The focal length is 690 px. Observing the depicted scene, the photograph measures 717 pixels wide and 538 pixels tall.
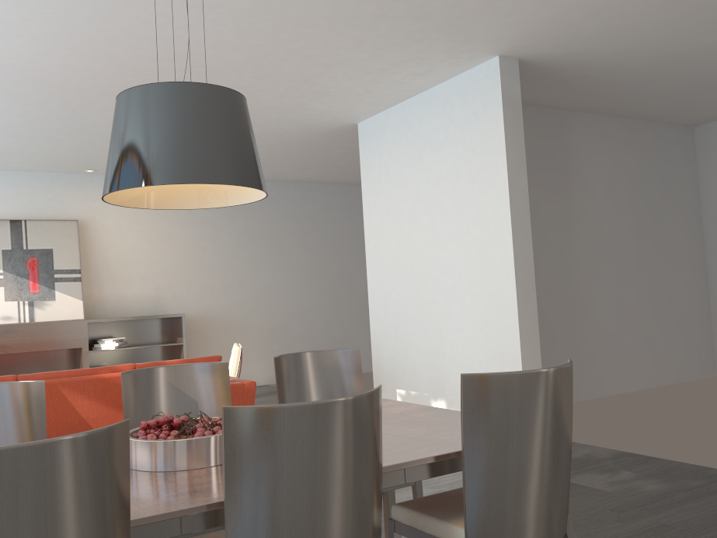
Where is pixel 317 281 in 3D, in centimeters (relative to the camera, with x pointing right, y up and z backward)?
(-66, -21, -1112)

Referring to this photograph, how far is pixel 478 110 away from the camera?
5886 mm

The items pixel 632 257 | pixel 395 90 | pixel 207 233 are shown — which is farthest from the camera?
pixel 207 233

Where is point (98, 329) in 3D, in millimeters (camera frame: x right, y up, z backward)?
(-3476, -804, -9183)

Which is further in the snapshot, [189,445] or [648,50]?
[648,50]

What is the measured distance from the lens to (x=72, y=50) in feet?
16.4

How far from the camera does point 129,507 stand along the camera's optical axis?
160cm

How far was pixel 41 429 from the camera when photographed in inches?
107

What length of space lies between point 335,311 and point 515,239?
5952 mm

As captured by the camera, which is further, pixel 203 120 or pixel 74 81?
pixel 74 81

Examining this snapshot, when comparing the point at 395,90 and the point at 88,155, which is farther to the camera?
the point at 88,155

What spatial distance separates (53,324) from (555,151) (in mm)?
6262

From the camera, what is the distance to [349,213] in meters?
11.5

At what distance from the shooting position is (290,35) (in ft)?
16.3

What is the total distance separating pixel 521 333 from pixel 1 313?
6365 millimetres

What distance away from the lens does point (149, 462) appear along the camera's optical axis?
217 cm

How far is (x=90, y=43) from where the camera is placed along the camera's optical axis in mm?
4869

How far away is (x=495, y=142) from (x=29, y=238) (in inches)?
245

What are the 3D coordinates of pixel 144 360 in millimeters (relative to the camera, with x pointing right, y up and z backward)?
(-2947, -1254, -9465)

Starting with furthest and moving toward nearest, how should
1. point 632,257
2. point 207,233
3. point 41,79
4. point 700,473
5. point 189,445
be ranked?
1. point 207,233
2. point 632,257
3. point 41,79
4. point 700,473
5. point 189,445

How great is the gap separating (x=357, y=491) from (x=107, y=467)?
2.09 feet

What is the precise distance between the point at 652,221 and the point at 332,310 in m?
5.10

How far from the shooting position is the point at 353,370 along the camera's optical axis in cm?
348
